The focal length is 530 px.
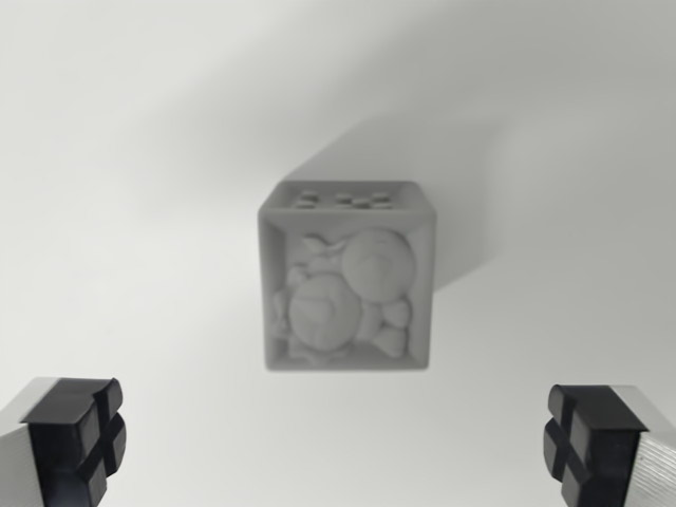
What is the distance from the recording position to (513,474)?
24.5 centimetres

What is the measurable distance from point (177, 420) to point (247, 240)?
89 millimetres

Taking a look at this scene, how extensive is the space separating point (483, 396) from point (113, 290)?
16.1 centimetres

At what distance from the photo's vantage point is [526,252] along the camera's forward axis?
21.3cm

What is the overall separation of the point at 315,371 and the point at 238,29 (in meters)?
0.12

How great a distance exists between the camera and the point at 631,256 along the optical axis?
0.700ft

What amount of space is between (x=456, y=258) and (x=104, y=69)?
149 millimetres

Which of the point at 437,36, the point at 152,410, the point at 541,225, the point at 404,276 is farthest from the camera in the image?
the point at 152,410

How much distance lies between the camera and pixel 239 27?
0.19 meters

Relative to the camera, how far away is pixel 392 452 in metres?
0.24

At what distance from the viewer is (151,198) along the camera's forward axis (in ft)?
0.68

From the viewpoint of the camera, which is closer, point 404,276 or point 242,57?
point 404,276

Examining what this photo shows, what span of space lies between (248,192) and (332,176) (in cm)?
3.3

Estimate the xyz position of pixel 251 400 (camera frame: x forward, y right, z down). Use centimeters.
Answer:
(23.3, -4.1, 6.3)

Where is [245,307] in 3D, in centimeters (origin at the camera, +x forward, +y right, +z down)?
(22.0, -4.2, 2.2)

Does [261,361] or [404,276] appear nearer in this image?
[404,276]

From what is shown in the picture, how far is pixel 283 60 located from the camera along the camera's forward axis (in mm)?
191

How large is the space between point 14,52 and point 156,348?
0.402 ft

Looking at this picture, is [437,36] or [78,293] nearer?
[437,36]

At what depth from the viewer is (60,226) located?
21.0 centimetres

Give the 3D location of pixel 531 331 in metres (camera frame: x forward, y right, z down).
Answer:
(0.223, 0.077, 0.032)

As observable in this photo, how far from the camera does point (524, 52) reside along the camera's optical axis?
0.625ft

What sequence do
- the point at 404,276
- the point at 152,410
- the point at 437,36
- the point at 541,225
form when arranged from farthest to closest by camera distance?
the point at 152,410
the point at 541,225
the point at 437,36
the point at 404,276
